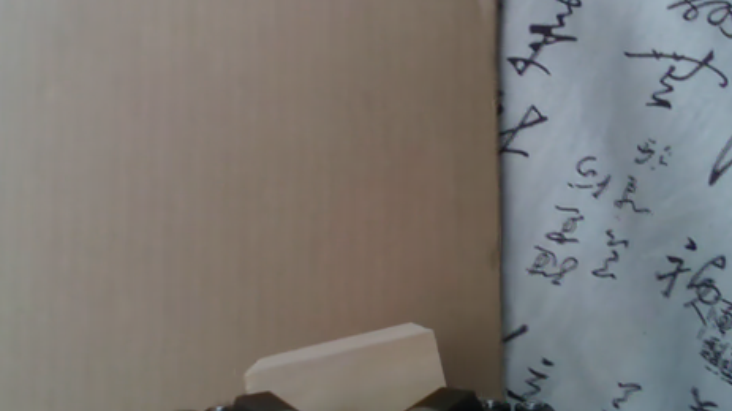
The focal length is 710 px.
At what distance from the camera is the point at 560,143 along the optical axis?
31.9 cm

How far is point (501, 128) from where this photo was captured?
0.323 m

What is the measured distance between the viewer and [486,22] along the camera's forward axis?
1.044 feet

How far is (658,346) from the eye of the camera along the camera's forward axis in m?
0.315

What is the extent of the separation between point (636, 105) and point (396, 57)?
0.111 metres

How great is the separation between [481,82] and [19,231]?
0.683ft

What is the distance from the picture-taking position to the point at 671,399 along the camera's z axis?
12.37 inches

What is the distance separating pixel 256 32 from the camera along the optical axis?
1.027ft

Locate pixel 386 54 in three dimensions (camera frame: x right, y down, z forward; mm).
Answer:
(9, -67, 315)

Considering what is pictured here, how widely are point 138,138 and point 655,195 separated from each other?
229mm

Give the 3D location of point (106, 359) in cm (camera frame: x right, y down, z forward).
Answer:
(-10.9, 6.5, 30.1)

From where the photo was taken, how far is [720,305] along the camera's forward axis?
1.052 feet

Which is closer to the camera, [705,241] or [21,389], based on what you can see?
[21,389]

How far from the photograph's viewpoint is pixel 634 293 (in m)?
0.316

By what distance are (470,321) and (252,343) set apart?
0.308 ft

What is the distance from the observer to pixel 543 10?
32.3 centimetres

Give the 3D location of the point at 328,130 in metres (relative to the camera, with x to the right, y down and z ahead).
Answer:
(-0.017, -0.033, 0.311)

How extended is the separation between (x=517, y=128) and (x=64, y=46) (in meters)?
0.202

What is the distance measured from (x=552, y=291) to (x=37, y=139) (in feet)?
0.764
